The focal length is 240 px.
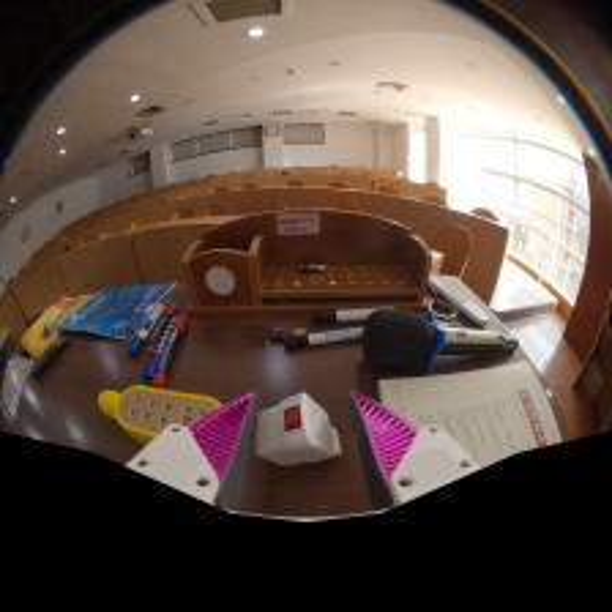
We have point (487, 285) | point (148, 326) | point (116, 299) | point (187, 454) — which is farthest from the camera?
point (487, 285)

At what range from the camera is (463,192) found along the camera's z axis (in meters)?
3.786

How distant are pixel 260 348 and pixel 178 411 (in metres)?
0.148

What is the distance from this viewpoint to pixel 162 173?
5.337 metres

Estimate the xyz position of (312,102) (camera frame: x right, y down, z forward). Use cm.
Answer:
(12.4, -391.9, 334.2)

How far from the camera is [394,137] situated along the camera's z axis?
499.4cm

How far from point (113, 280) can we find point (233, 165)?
5132 mm

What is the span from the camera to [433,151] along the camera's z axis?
12.548ft

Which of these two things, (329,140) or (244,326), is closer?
(244,326)

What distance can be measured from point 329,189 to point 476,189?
3482 mm

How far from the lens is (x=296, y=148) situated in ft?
18.473

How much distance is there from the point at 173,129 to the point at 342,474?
6.134 m

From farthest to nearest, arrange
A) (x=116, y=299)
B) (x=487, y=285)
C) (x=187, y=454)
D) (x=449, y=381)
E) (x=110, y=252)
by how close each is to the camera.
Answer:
1. (x=110, y=252)
2. (x=487, y=285)
3. (x=116, y=299)
4. (x=449, y=381)
5. (x=187, y=454)

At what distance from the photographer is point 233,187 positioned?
11.705 feet

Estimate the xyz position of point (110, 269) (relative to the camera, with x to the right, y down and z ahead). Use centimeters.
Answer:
(-249.2, -45.7, 223.1)

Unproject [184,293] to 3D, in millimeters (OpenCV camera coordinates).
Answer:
(-254, -24, 453)

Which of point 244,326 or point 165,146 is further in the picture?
point 165,146

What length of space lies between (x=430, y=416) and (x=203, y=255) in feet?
1.211

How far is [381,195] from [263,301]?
7.247ft

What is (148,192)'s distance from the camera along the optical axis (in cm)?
454.1

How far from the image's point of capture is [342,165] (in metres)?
5.883

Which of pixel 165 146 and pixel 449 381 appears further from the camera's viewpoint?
pixel 165 146

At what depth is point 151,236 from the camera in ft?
6.664
